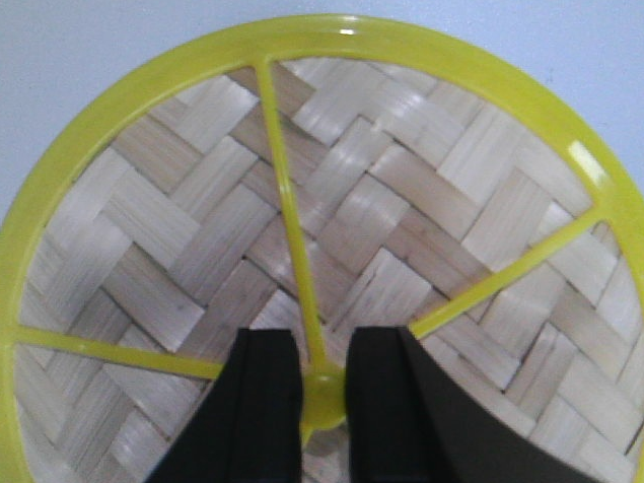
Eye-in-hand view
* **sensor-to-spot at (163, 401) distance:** 12.7 centimeters
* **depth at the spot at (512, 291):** 13.4 centimeters
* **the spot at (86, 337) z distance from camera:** 13.3 centimeters
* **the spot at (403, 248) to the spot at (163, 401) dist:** 7.3 centimeters
